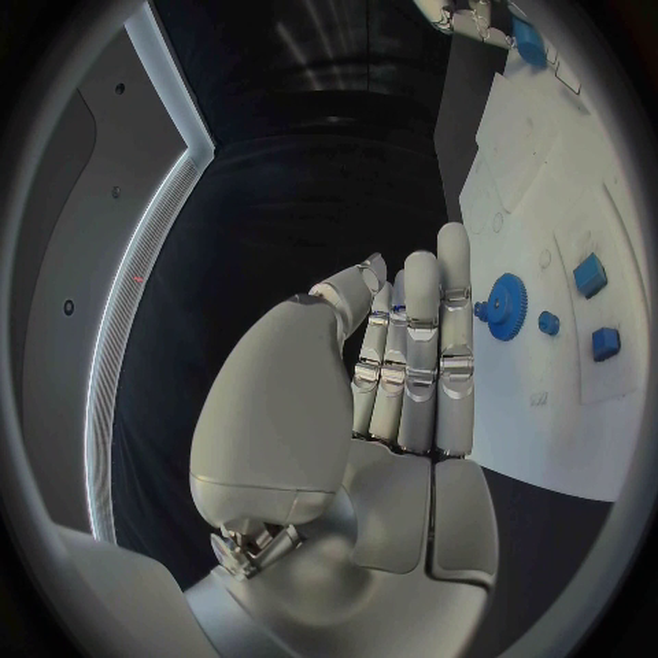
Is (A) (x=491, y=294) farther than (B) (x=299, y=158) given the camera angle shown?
No

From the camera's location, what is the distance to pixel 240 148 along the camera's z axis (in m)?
1.087

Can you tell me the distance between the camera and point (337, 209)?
79.9cm

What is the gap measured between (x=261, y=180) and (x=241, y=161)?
34.3 centimetres

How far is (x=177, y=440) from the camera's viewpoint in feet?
2.232

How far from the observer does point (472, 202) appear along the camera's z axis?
0.235 meters

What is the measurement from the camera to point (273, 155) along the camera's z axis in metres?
0.979

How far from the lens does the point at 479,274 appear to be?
0.218 m

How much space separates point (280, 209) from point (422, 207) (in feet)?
2.293

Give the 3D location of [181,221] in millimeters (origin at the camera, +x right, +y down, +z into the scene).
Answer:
(-1089, -630, 1008)

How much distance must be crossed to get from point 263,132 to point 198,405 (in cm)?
153.2

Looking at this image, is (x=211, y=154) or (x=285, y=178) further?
(x=211, y=154)

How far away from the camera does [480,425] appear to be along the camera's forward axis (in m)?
0.176

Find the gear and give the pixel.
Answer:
(505, 303)

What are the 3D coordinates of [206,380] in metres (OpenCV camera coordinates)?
(-0.565, 0.185, 0.720)

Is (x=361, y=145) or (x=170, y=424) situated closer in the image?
(x=170, y=424)

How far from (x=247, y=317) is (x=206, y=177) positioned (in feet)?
3.820

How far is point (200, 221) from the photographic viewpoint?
0.957 m
